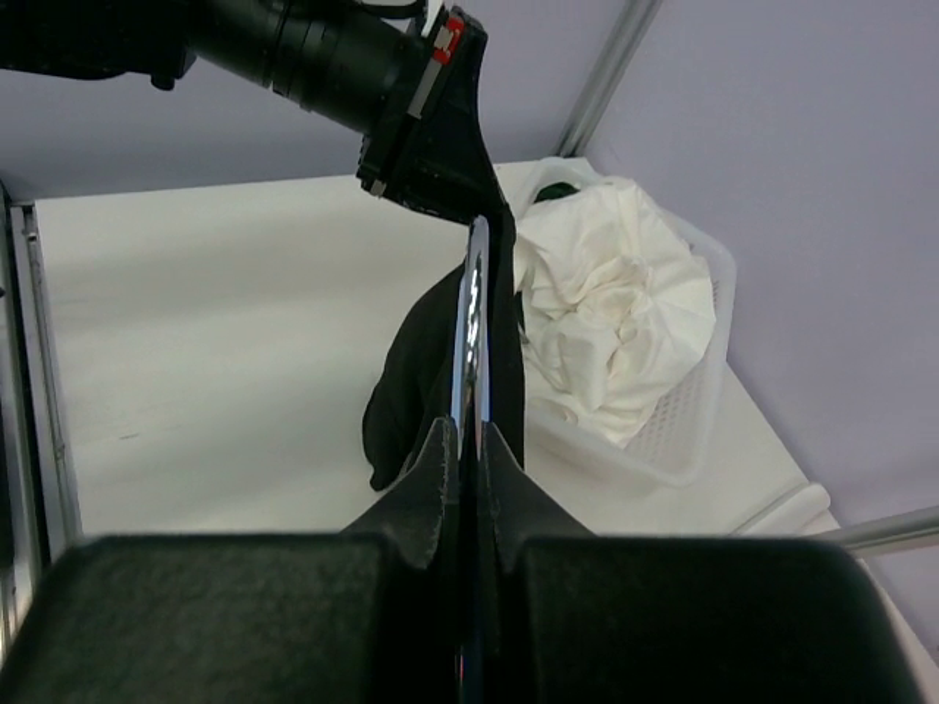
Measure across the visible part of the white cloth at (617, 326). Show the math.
Real size ≈ 26.8 cm
Endpoints: (602, 181), (630, 438)
Size in pixels = √((630 - 602)² + (438 - 181)²) = 259 px
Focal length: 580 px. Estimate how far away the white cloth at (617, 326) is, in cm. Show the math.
Distance from the camera = focal length · real size / size in pixels = 580 · 26.8 / 259 = 60.0 cm
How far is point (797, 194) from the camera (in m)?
0.608
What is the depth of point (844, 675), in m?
0.029
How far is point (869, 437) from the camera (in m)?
0.598
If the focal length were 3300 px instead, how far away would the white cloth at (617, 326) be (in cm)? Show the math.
Distance from the camera = focal length · real size / size in pixels = 3300 · 26.8 / 259 = 341.5 cm
